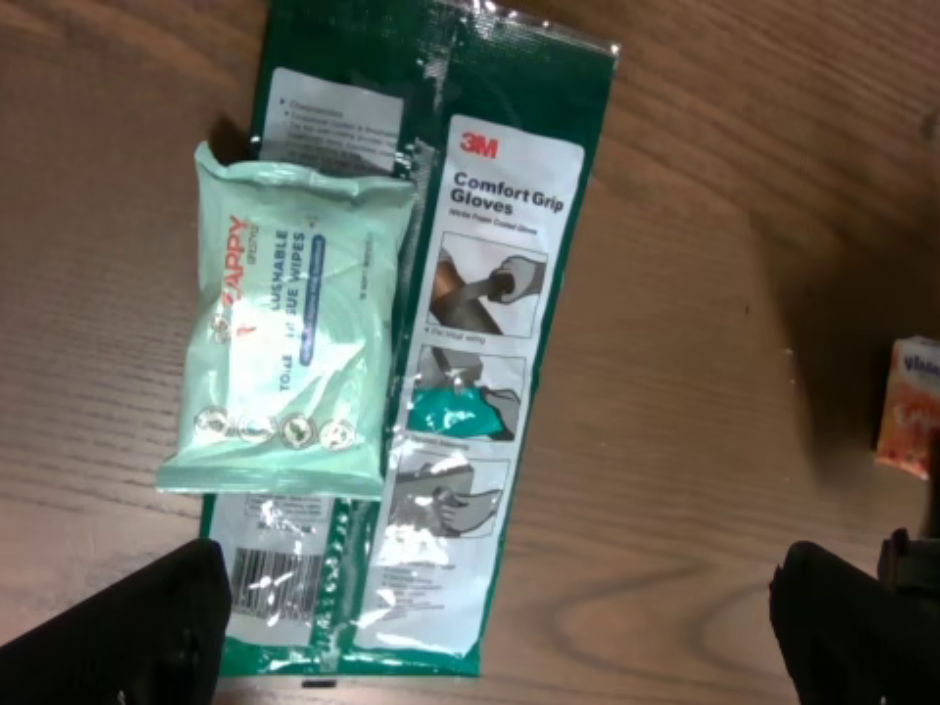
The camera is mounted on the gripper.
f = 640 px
Input: If the gripper must move toward the light green wipes pack at pixel [302, 228], should it shift right or left in the camera image?
[1] right
[2] left
Output: 2
Input: On which side of the light green wipes pack at pixel [302, 228], left or right as the camera sees it, should a brace go so it doesn't tip when the gripper pulls it sideways?
[1] right
[2] left
Output: 1
